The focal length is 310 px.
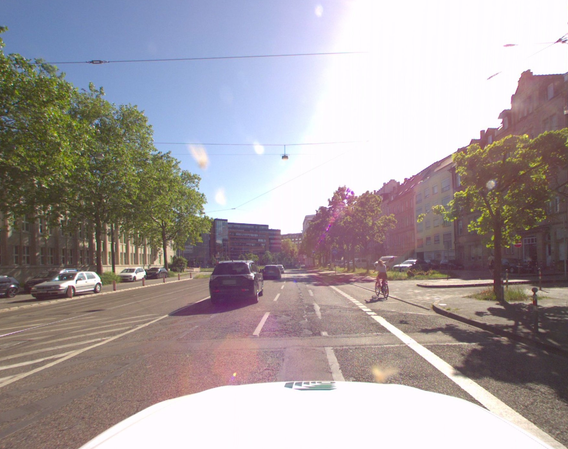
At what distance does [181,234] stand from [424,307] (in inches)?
1997

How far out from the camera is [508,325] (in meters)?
6.42

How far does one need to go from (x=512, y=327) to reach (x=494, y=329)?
0.35 m

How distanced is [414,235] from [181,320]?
57616mm

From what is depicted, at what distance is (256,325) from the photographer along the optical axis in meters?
7.82

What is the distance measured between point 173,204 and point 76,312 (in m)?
26.5

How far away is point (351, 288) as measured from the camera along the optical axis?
17669mm

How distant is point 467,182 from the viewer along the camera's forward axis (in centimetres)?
1059

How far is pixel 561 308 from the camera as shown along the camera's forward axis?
7762mm

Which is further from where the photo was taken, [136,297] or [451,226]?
[451,226]

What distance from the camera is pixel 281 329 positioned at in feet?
23.7

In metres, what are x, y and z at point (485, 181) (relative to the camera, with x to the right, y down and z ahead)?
(6.56, -1.36, 9.95)

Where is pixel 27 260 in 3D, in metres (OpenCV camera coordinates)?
(-27.69, 4.02, 35.80)

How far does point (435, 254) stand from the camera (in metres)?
51.0

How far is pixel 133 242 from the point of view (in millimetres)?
51292

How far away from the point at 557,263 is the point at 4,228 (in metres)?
52.6

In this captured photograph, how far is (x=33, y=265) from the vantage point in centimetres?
3541

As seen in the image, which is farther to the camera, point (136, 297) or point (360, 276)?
point (360, 276)

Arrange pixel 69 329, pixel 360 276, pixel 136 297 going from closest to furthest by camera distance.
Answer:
pixel 69 329, pixel 136 297, pixel 360 276

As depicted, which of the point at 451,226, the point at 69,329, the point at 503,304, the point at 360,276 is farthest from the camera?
the point at 451,226

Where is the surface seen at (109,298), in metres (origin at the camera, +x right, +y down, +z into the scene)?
(-8.75, 3.76, 16.15)

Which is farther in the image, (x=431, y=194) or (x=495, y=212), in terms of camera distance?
(x=431, y=194)

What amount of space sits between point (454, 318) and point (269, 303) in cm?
650
